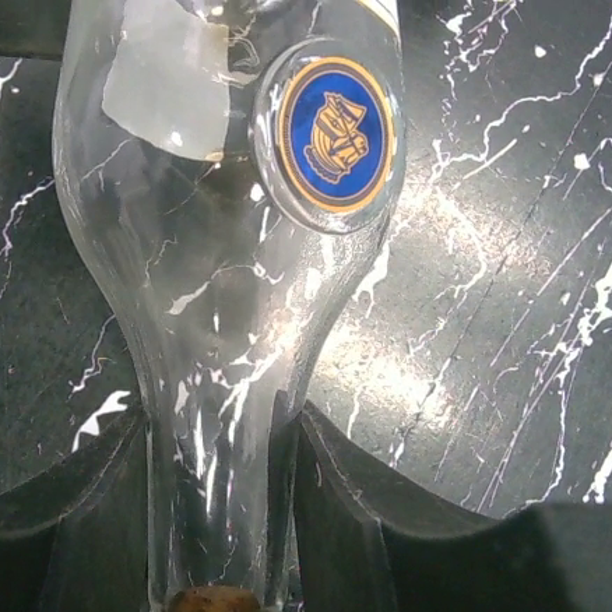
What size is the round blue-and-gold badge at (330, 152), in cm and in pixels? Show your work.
Real size ≈ 3.0 cm
Opposite edges: (320, 207), (349, 61)
Size in the image = √((349 − 320)² + (207 − 61)²) = 149 px
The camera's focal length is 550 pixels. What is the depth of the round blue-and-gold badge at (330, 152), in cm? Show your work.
Distance = focal length × real size / size in the image = 550 × 3.0 / 149 = 11.1 cm
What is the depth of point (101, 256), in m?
0.120
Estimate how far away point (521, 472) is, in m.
0.212
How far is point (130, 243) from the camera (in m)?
0.114
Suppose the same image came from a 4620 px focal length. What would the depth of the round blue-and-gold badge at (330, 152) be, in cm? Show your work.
Distance = focal length × real size / size in the image = 4620 × 3.0 / 149 = 93.0 cm
